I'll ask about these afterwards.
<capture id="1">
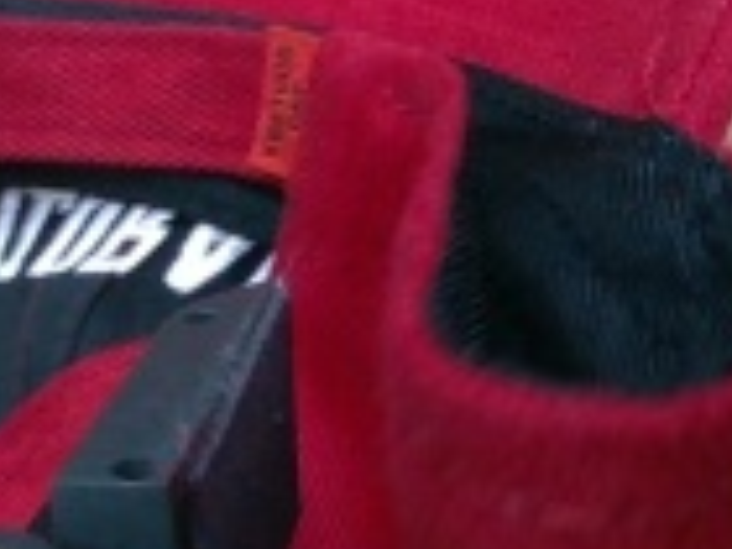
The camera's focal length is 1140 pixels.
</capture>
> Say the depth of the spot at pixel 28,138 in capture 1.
Its depth is about 16.2 cm.
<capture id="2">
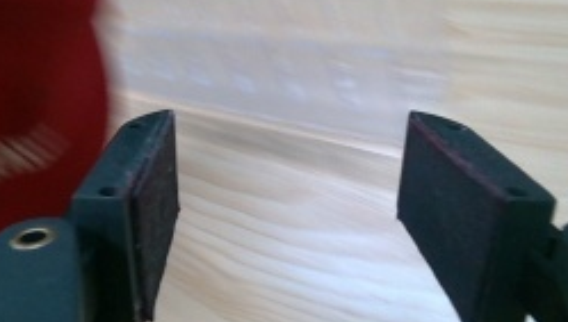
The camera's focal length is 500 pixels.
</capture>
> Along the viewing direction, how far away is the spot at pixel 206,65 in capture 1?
15.5 cm, roughly.
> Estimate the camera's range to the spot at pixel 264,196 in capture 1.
I'd say 16.3 cm.
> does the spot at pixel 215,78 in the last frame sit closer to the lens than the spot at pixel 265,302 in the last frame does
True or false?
False.
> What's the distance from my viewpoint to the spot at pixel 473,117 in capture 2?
It's 28.9 cm away.
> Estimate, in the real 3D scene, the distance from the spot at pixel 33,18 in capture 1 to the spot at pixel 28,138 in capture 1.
approx 1.6 cm
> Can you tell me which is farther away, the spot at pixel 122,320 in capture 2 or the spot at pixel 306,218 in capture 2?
The spot at pixel 306,218 in capture 2, by depth.
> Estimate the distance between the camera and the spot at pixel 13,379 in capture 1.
I'd say 15.6 cm.
